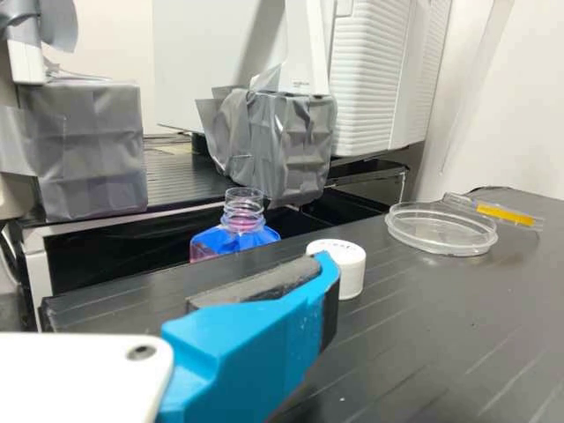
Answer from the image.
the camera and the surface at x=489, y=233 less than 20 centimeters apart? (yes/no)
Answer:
no
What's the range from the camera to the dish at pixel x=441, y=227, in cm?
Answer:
approx. 36.9 centimeters
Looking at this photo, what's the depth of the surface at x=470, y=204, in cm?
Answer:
approx. 39.6 centimeters
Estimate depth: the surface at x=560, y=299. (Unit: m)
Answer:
approx. 0.258 meters
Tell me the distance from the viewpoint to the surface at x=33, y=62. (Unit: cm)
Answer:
approx. 27.5 centimeters
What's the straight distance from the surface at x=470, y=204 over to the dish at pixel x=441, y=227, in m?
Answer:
approx. 0.054 meters
